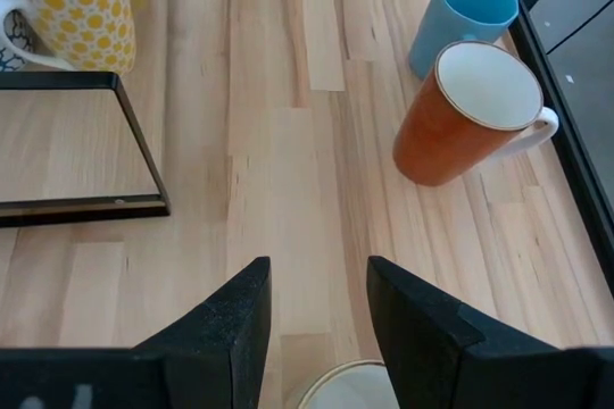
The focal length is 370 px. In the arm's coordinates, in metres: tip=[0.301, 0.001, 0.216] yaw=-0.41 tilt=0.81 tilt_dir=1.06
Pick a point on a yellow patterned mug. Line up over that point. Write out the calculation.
Yellow patterned mug: at (84, 27)
Where the gripper would land: (273, 343)
Gap right in the picture ≈ -0.159 m
Gap up in the picture ≈ 0.210 m
Picture right, in the arm's axes = (cos(yaw), sin(yaw)) = (cos(-0.41), sin(-0.41)) = (0.917, -0.399)
Picture up, in the arm's axes = (-sin(yaw), cos(yaw)) = (0.399, 0.917)
Move = gap right × picture right + gap up × picture up = -0.159 × (0.917, -0.399) + 0.210 × (0.399, 0.917) = (-0.062, 0.256) m
New position = tip + move = (0.301, 0.001) + (-0.062, 0.256) = (0.239, 0.257) m
Length of the move = √((-0.062)² + 0.256²) = 0.263 m
Lined up already (within 0.02 m)? 0.263 ≥ 0.02, so no
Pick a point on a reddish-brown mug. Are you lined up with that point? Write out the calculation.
Reddish-brown mug: at (479, 100)
Where the gripper would land: (273, 343)
Gap right in the picture ≈ 0.153 m
Gap up in the picture ≈ 0.177 m
Picture right, in the arm's axes = (cos(yaw), sin(yaw)) = (cos(-0.41), sin(-0.41)) = (0.917, -0.399)
Picture up, in the arm's axes = (-sin(yaw), cos(yaw)) = (0.399, 0.917)
Move = gap right × picture right + gap up × picture up = 0.153 × (0.917, -0.399) + 0.177 × (0.399, 0.917) = (0.211, 0.101) m
New position = tip + move = (0.301, 0.001) + (0.211, 0.101) = (0.512, 0.102) m
Length of the move = √(0.211² + 0.101²) = 0.234 m
Lined up (within 0.02 m)? 0.234 ≥ 0.02, so no
